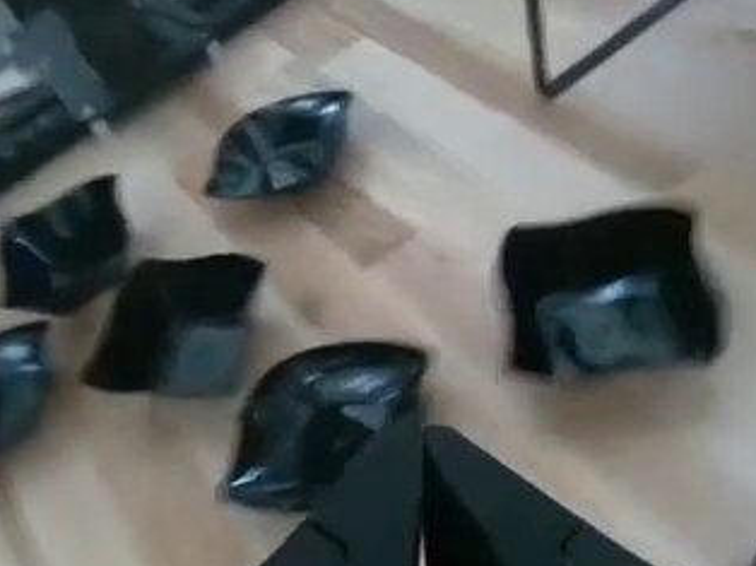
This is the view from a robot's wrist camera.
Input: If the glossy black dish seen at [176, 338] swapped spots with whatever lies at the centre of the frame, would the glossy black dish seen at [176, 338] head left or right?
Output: Right.
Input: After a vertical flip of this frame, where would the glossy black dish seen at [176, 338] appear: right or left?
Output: Left.
